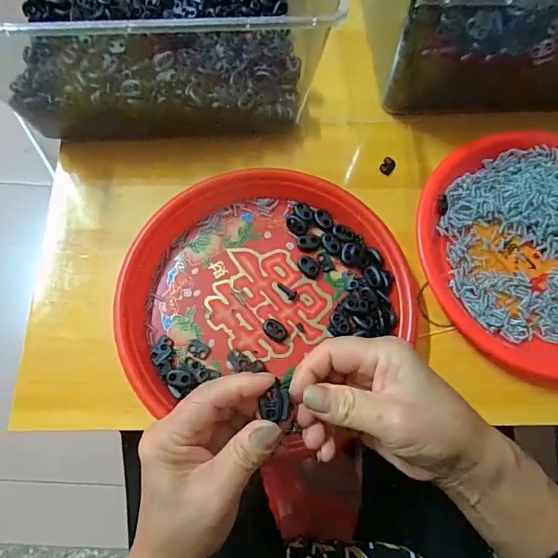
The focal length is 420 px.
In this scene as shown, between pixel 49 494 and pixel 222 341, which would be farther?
pixel 49 494

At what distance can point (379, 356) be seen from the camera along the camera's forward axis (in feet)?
0.831

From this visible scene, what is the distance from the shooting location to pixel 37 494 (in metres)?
0.946

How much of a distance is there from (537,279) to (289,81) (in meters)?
0.295

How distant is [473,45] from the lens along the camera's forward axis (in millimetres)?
363

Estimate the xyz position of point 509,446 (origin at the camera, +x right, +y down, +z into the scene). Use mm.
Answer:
(133, 97, 245)

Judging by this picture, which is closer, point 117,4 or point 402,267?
point 402,267

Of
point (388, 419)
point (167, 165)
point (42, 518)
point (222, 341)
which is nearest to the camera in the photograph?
point (388, 419)

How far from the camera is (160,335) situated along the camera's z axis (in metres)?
0.354

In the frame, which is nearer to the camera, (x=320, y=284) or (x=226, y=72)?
(x=320, y=284)

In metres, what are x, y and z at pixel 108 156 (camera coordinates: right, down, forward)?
(-0.179, -0.129, 0.444)

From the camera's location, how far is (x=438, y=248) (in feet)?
1.257

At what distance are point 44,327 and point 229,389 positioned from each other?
0.666ft

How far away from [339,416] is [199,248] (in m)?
0.203

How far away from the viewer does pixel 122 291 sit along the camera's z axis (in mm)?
340

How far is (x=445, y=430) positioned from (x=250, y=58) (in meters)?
0.384

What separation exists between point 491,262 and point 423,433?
0.721 feet

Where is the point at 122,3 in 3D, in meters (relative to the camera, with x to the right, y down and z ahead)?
(-0.154, -0.271, 0.416)

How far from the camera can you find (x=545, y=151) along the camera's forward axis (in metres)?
0.405

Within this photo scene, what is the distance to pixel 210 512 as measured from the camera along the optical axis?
0.220m

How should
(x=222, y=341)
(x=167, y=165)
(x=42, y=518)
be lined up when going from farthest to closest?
1. (x=42, y=518)
2. (x=167, y=165)
3. (x=222, y=341)

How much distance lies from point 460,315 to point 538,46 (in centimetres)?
24.2

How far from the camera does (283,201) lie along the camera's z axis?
0.398 m
